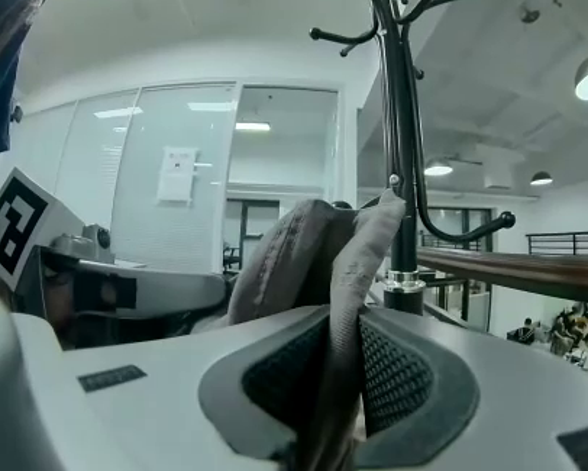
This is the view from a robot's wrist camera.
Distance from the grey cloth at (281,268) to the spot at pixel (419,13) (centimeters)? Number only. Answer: 37.2
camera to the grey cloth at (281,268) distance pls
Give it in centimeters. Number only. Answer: 12.5
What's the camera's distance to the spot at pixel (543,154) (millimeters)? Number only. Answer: 2486
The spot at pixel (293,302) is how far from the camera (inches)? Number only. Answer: 4.9
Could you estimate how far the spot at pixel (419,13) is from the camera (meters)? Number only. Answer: 0.176
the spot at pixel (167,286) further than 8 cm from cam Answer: Yes
